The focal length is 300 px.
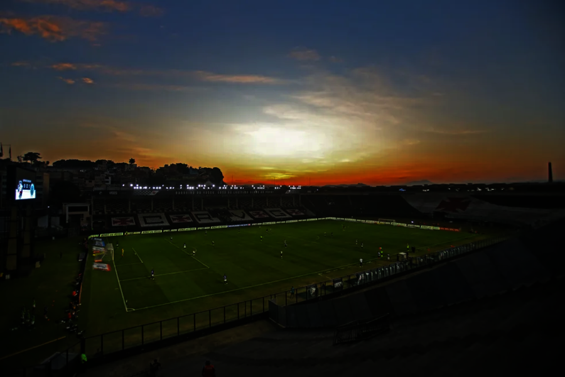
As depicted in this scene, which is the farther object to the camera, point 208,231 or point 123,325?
point 208,231

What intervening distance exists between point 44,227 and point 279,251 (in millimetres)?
49136

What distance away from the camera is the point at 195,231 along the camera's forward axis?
70.8 metres

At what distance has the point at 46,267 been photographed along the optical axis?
1423 inches

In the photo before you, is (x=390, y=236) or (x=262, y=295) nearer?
(x=262, y=295)

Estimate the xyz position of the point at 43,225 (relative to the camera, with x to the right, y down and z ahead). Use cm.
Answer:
(-4888, 762, 6122)

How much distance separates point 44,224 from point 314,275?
5963cm

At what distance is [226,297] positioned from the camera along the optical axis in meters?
26.7

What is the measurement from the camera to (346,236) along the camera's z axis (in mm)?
59250

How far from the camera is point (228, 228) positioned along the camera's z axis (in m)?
76.0

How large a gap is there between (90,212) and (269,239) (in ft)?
144

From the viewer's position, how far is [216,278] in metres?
32.5

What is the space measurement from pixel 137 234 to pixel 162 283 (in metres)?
41.0

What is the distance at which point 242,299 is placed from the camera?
85.9ft

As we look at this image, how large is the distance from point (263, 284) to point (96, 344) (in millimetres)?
15127

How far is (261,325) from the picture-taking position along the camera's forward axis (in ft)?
66.2

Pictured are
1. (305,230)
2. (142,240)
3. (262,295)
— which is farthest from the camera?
(305,230)

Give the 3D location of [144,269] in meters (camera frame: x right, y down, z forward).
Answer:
(-16.90, 9.89, 36.78)

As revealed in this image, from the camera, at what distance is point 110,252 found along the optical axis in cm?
4544

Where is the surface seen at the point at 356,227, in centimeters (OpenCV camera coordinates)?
(1778, 946, 7231)

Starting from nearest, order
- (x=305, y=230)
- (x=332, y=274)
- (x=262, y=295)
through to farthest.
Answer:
1. (x=262, y=295)
2. (x=332, y=274)
3. (x=305, y=230)

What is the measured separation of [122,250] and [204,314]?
31625mm

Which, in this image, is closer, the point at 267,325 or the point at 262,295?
the point at 267,325
